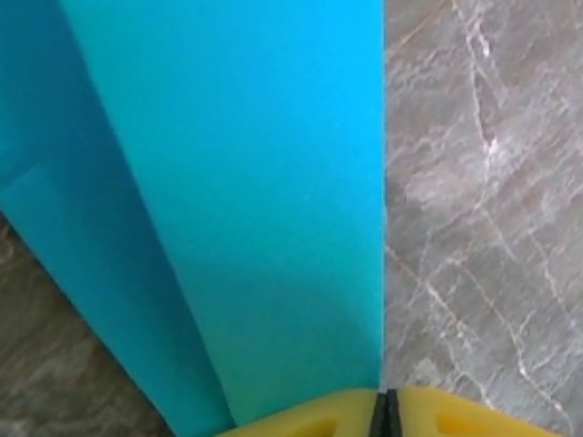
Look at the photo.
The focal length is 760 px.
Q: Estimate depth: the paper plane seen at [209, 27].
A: 71 mm
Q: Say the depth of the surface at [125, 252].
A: 73 mm
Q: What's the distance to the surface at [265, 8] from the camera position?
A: 74 mm
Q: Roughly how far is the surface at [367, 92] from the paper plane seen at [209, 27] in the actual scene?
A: 20 mm
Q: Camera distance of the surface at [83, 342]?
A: 74 mm
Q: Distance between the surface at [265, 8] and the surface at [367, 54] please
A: 14 mm
